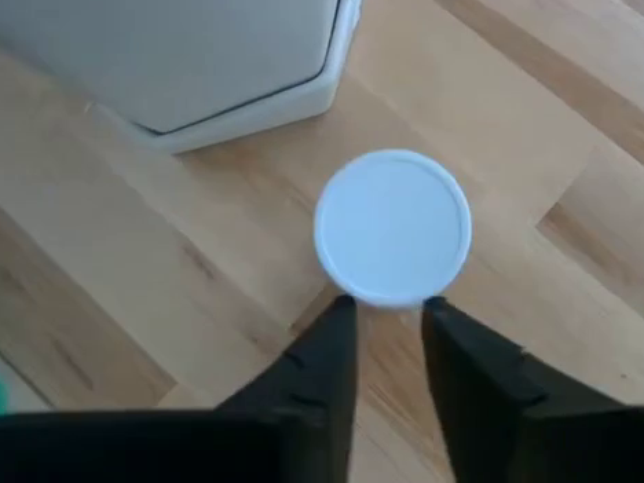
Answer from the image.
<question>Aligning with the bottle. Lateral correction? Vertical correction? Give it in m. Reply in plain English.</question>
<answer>0.002m left and 0.024m up, then it's aligned.</answer>
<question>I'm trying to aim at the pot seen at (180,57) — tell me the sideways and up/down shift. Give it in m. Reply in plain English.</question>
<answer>About 0.051m left and 0.058m up.</answer>
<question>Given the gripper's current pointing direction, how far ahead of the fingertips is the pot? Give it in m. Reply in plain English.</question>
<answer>The pot: 0.016m.</answer>
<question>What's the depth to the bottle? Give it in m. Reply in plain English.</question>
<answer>I'd estimate 0.097m.</answer>
